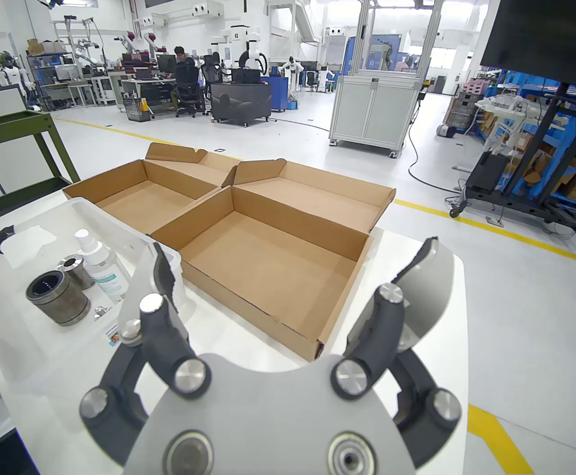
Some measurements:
Can you measure the spot at pixel <500, 272> to the spot at pixel <407, 88>? (Unit: m) A rough figure will do.
Answer:
1.9
How far off is the spot at pixel <226, 31> from the spot at pixel <438, 166>? (Unit: m) A rough figure will do.
Answer:
3.6
What is the depth value of the spot at pixel <196, 345>? (Unit: m) A rough figure will do.
Answer:
0.3
